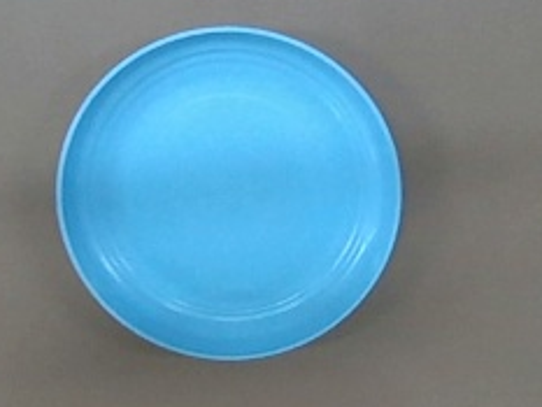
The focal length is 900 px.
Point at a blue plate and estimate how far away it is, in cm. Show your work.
Pixel: (226, 189)
Opposite edges: (56, 194), (398, 194)
Apparent span = 398 - 56 = 342 px
Physical span ~ 19.6 cm
Distance from the camera = focal length * physical span / apparent span = 900 * 19.6 / 342 = 51.6 cm
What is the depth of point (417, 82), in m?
0.521
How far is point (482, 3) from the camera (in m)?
0.509
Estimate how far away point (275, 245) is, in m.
0.541
